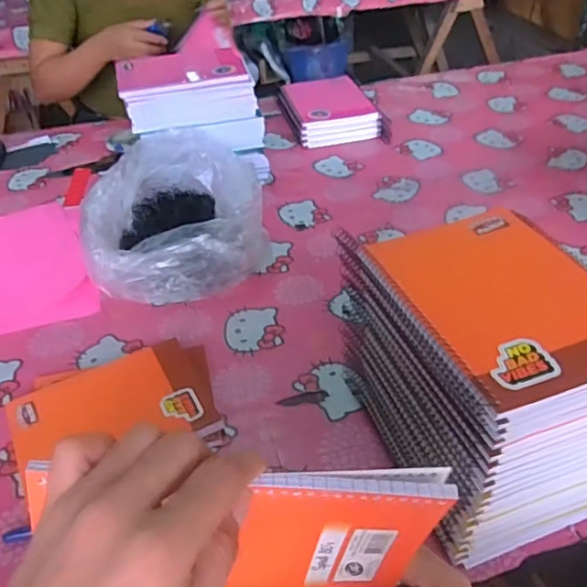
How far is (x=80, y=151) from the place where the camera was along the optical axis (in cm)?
118.7

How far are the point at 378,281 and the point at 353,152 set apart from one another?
68.8 centimetres

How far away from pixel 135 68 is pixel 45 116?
58.90 inches

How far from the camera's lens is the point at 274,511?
1.243ft

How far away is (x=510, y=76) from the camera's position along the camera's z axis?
1.385 m

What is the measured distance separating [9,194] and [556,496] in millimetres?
989

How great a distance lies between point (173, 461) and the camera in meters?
0.248

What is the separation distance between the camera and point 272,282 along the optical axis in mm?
826

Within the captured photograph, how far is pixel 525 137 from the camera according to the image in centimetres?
112.8

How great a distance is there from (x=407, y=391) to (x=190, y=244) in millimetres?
363

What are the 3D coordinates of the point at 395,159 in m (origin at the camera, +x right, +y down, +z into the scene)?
(0.189, -0.248, 1.095)

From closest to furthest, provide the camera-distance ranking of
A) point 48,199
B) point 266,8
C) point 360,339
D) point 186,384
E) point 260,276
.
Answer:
point 360,339 < point 186,384 < point 260,276 < point 48,199 < point 266,8

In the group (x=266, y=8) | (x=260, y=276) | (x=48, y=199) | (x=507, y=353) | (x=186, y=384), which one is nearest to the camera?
(x=507, y=353)

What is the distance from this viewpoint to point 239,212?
790 millimetres

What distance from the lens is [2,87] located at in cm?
221.7

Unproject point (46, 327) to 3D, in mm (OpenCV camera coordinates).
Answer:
(-327, 45, 787)

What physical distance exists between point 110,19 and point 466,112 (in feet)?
2.663

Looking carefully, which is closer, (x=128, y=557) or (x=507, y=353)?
(x=128, y=557)

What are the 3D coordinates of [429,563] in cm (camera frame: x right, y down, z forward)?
(8.2, 16.2, 35.4)

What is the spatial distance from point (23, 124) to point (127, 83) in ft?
4.722

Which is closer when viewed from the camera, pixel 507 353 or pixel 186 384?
pixel 507 353

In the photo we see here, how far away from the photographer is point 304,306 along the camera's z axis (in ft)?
2.569

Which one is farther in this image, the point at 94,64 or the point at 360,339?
the point at 94,64
